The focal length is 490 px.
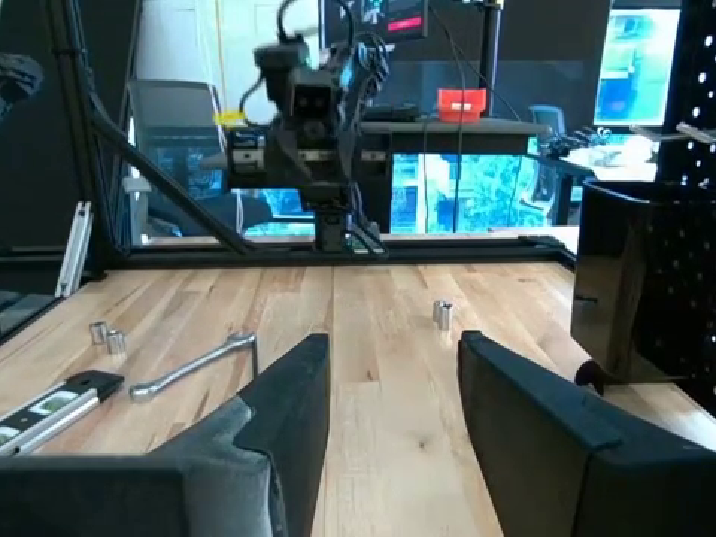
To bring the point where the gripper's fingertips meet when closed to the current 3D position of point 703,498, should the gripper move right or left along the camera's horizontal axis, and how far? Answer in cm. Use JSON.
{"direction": "right", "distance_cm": 2.0}

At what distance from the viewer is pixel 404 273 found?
2.407 feet

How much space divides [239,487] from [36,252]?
0.90m

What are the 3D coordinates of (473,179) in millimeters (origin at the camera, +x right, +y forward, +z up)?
(717, 3010, 551)

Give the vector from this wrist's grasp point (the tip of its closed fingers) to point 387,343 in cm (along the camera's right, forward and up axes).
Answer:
(2.2, 41.0, -6.2)

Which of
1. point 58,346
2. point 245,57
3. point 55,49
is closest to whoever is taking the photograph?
point 58,346

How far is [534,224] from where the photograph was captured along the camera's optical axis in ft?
9.89

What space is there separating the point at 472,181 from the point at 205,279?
255.1 cm

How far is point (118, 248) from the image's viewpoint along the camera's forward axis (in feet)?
2.47

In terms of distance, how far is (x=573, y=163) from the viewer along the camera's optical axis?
2.29 metres

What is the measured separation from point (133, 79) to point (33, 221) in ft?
2.53

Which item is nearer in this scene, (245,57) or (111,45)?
(111,45)

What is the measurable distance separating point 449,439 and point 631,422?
1.078ft

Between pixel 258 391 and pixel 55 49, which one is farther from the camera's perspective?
pixel 55 49

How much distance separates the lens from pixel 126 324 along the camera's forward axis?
1.855 ft

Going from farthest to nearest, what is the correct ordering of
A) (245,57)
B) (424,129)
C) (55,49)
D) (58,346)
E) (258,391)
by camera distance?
1. (245,57)
2. (424,129)
3. (55,49)
4. (58,346)
5. (258,391)

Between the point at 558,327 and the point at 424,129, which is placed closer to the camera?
the point at 558,327

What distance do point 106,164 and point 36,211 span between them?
1619 mm

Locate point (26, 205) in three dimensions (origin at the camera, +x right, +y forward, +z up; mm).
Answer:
(-1407, 2015, 269)

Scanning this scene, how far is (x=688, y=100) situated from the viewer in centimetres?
37.8

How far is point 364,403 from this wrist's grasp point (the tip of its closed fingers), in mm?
323

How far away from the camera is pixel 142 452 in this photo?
1.162 feet

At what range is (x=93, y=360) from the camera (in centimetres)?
48.5

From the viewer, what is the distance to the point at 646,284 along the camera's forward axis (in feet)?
1.06

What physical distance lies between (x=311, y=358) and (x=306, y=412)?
0.047ft

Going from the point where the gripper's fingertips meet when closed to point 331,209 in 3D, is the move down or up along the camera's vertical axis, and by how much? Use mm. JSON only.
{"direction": "up", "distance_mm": 110}

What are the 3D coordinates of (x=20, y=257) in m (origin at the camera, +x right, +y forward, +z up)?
(-0.549, 0.771, 0.018)
